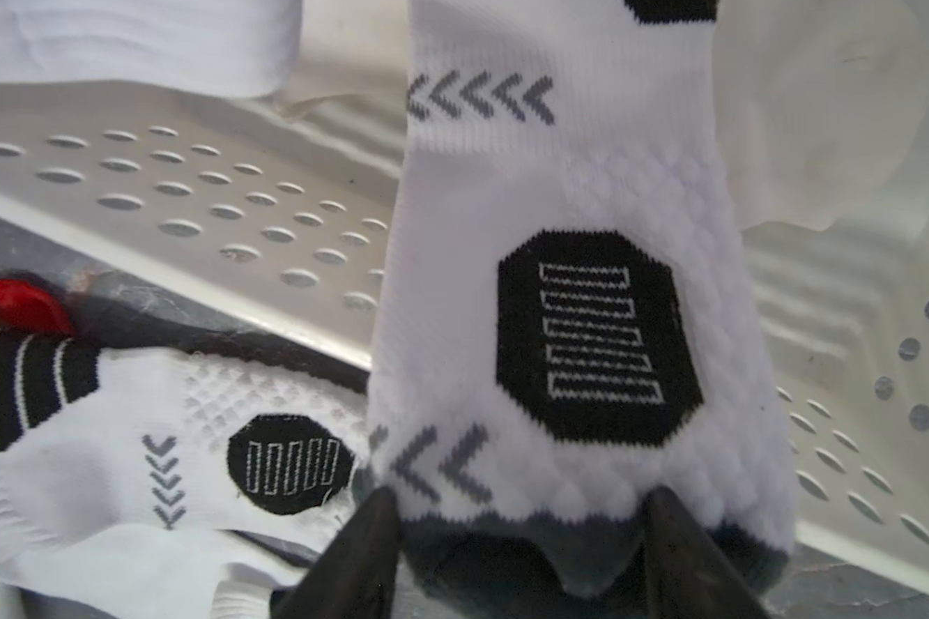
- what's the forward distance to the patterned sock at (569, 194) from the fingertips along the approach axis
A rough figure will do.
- roughly 52 millimeters
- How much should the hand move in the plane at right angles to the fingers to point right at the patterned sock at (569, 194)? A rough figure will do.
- 12 millimeters to the right, then 46 millimeters up
